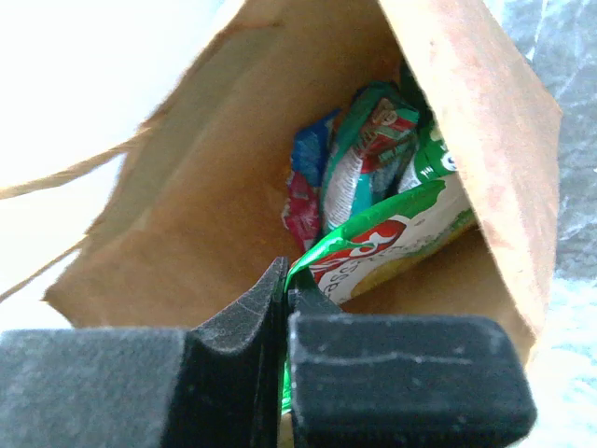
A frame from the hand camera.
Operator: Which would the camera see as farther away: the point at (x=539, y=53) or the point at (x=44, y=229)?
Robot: The more distant is the point at (x=44, y=229).
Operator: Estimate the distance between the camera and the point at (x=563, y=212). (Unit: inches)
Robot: 12.0 inches from the camera.
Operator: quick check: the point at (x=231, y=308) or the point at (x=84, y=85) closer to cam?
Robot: Going with the point at (x=231, y=308).
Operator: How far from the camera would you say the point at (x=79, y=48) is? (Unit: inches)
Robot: I'd estimate 21.0 inches.
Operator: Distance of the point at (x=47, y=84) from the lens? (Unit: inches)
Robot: Depth: 20.3 inches.
